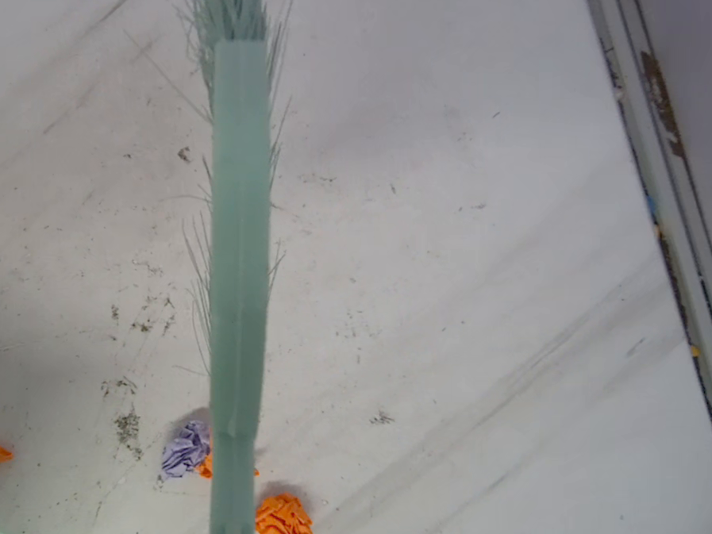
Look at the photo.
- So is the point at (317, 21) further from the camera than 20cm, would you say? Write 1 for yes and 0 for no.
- 1
